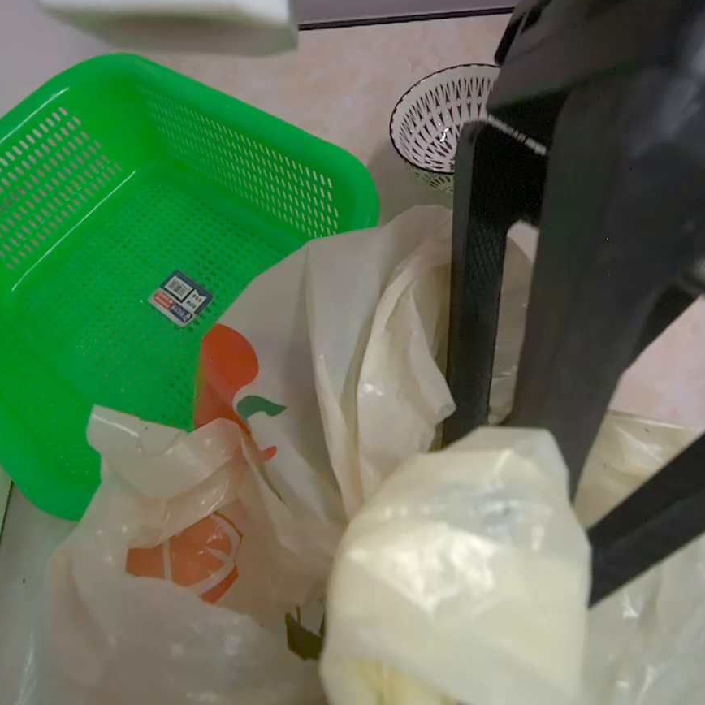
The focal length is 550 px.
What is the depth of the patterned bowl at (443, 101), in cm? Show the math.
Actual size ≈ 9.1 cm
Edge pixels: (413, 169), (461, 64)
Size in pixels = √((461 − 413)² + (169 − 64)²) = 115 px
Distance = focal length × actual size ÷ size in pixels = 550 × 9.1 ÷ 115 = 43.5 cm
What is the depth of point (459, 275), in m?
0.122
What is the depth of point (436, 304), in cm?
12.6
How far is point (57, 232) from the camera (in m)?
0.519
